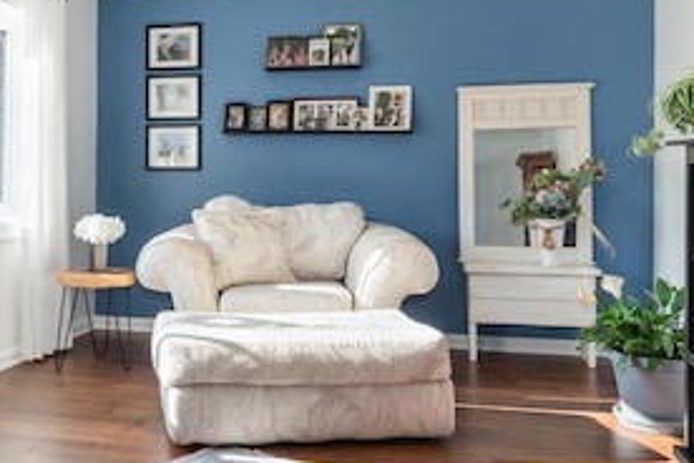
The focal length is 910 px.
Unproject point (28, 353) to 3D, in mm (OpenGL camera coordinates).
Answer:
(-1798, -701, -4980)

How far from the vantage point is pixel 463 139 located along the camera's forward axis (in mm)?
5747

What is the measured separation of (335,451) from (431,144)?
8.62ft

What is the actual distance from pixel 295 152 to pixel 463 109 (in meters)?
1.07

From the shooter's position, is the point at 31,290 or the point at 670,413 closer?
the point at 670,413

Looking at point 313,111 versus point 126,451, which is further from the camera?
point 313,111

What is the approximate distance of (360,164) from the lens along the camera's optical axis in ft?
19.2

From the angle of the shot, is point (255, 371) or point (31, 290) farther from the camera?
point (31, 290)

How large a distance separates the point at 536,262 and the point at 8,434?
325 cm

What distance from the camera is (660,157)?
5431 millimetres

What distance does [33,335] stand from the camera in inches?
197

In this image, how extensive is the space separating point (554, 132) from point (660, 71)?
2.12ft

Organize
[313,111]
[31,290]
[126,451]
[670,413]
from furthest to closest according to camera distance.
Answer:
[313,111] > [31,290] > [670,413] > [126,451]

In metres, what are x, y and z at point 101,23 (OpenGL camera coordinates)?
(-1.67, 1.43, -6.01)

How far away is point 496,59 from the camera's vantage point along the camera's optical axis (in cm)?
573

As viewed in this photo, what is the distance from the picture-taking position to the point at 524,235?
569 centimetres

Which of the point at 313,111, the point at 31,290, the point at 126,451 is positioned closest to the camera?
the point at 126,451

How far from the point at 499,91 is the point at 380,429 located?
8.75ft

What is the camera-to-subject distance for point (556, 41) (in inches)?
224

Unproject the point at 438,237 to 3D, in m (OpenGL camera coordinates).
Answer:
(0.54, -0.03, -5.82)

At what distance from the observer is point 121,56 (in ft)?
19.7

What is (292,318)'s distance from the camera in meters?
4.14

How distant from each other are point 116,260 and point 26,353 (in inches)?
49.2
